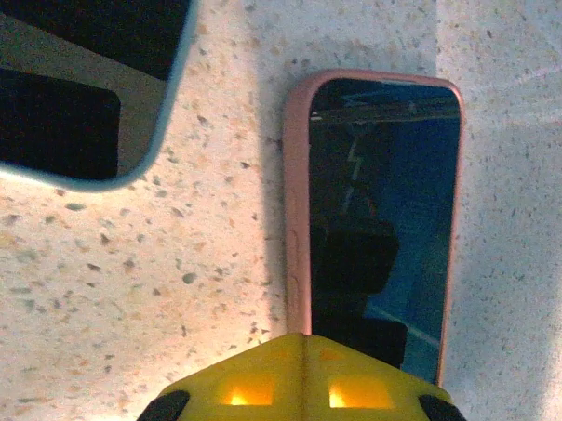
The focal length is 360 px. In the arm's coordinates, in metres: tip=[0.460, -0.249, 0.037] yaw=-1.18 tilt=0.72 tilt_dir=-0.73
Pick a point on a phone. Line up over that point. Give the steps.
Phone: pixel (377, 214)
Where the gripper would land: (258, 324)
Error right in the picture ≈ 0.043 m
Error up in the picture ≈ 0.031 m
Picture right, in the arm's axes = (cos(yaw), sin(yaw)) = (cos(-1.18), sin(-1.18)) = (0.381, -0.925)
Picture up, in the arm's axes = (-sin(yaw), cos(yaw)) = (0.925, 0.381)
Move = error right × picture right + error up × picture up = 0.043 × (0.381, -0.925) + 0.031 × (0.925, 0.381) = (0.045, -0.028) m
Goal = tip + move = (0.460, -0.249) + (0.045, -0.028) = (0.505, -0.277) m
Length of the move = √(0.045² + (-0.028)²) = 0.053 m
Lined up before moving (within 0.02 m)? 0.053 ≥ 0.02, so no
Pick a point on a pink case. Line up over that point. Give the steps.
Pink case: pixel (293, 232)
Where the gripper would land: (258, 324)
Error right in the picture ≈ 0.008 m
Error up in the picture ≈ 0.028 m
Picture right, in the arm's axes = (cos(yaw), sin(yaw)) = (cos(-1.18), sin(-1.18)) = (0.381, -0.925)
Picture up, in the arm's axes = (-sin(yaw), cos(yaw)) = (0.925, 0.381)
Move = error right × picture right + error up × picture up = 0.008 × (0.381, -0.925) + 0.028 × (0.925, 0.381) = (0.029, 0.003) m
Goal = tip + move = (0.460, -0.249) + (0.029, 0.003) = (0.489, -0.246) m
Length of the move = √(0.029² + 0.003²) = 0.029 m
Lined up before moving (within 0.02 m)? 0.029 ≥ 0.02, so no
